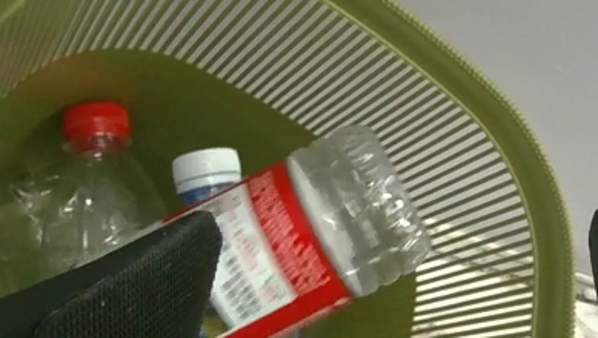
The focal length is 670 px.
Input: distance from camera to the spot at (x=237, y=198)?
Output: 26.4 cm.
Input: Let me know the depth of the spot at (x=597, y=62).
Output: 39.6 cm.
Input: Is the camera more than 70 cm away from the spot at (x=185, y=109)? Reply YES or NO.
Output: NO.
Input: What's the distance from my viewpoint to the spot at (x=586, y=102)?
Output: 43.8 cm.
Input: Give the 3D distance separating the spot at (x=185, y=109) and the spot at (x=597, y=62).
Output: 25.1 cm.
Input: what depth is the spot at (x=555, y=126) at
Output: 47.5 cm.
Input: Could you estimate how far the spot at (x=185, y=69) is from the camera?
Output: 33.9 cm.
